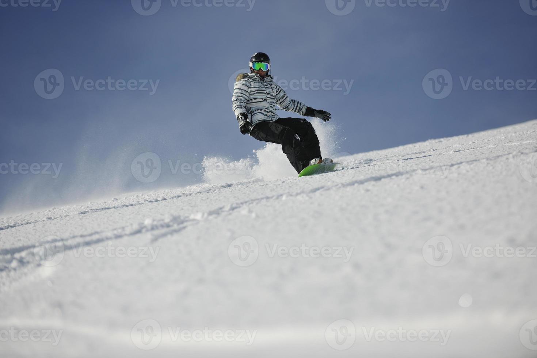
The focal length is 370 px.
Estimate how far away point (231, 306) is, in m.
1.60
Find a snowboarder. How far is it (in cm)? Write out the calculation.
Position in the image: (266, 117)
Edges: (240, 73), (316, 163)
Size in pixels = √((316 - 240)² + (163 - 73)²) = 118 px
Actual size ≈ 158.6 cm
Distance = focal length × actual size / size in pixels = 370 × 158.6 / 118 = 497.3 cm
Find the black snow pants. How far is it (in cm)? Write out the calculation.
Position in the image: (291, 139)
Edges: (258, 123), (320, 154)
Size in pixels = √((320 - 258)² + (154 - 123)²) = 69 px
Actual size ≈ 89.7 cm
Distance = focal length × actual size / size in pixels = 370 × 89.7 / 69 = 481.0 cm
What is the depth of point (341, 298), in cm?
156.6
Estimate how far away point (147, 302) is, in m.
1.66
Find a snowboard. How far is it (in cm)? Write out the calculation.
Position in the image: (317, 169)
Edges: (299, 174), (336, 164)
Size in pixels = √((336 - 299)² + (174 - 164)²) = 38 px
Actual size ≈ 46.3 cm
Distance = focal length × actual size / size in pixels = 370 × 46.3 / 38 = 450.8 cm
